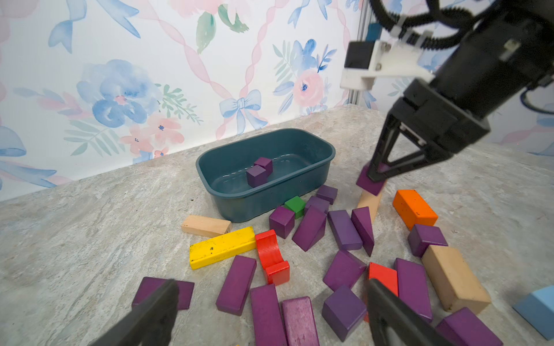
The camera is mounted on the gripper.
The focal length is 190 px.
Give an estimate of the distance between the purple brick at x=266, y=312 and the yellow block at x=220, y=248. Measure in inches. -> Just about 3.9 in.
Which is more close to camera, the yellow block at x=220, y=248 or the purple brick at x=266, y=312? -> Should be the purple brick.
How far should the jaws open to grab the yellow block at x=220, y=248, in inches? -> Around 1.2 in, I'd say.
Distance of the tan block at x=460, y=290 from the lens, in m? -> Estimated at 0.193 m.
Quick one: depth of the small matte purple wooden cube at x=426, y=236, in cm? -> Close to 24.6 cm.
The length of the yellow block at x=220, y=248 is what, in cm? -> I'd guess 8.8 cm.
